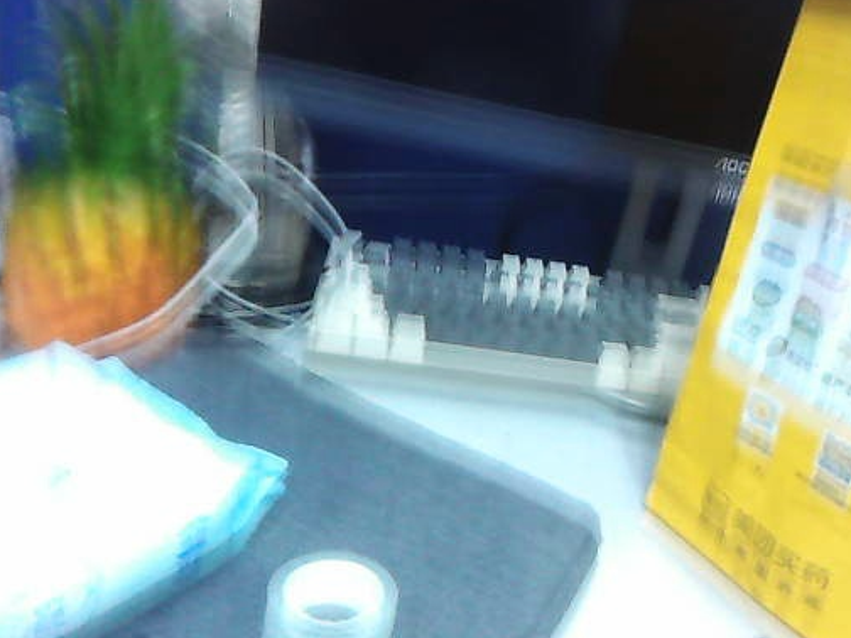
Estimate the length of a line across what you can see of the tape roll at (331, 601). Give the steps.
Real size ≈ 4.5 cm
Opposite edges: (267, 609), (393, 623)
Size in pixels = √((393 − 267)² + (623 − 609)²) = 127 px
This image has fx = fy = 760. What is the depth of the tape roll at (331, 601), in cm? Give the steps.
Depth = focal length × real size / size in pixels = 760 × 4.5 / 127 = 26.9 cm
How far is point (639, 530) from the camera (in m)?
0.42
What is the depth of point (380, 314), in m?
0.52
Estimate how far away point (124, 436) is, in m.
0.30
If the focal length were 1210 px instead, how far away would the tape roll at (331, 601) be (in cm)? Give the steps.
Depth = focal length × real size / size in pixels = 1210 × 4.5 / 127 = 42.9 cm
